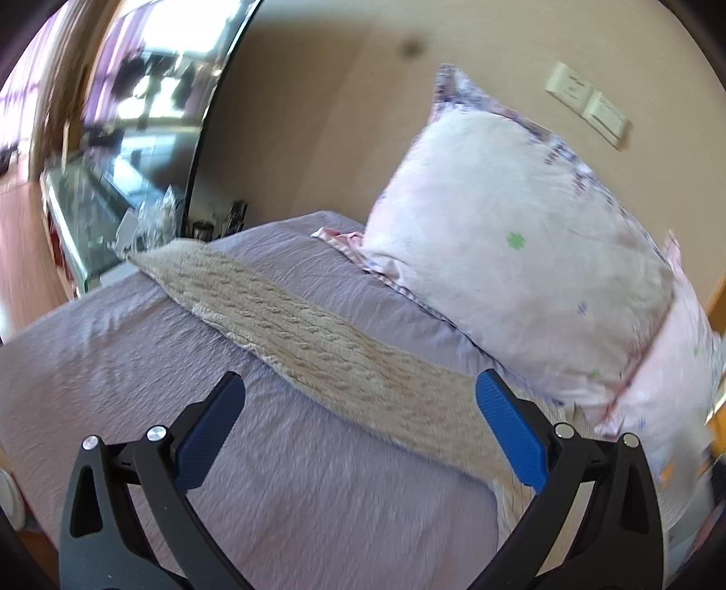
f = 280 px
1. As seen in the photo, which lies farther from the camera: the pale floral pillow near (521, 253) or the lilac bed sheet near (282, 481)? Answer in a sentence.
That would be the pale floral pillow.
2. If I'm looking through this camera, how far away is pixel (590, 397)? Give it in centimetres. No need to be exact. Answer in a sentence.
The camera is 30 cm from pixel (590, 397).
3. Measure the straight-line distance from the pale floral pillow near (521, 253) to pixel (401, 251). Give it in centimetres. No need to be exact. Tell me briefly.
15 cm
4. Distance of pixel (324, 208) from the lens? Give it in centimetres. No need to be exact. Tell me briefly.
58 cm.
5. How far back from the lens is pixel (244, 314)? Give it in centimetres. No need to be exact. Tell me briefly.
Around 23 cm.
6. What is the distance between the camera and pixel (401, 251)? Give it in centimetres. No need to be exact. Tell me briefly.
About 34 cm from the camera.
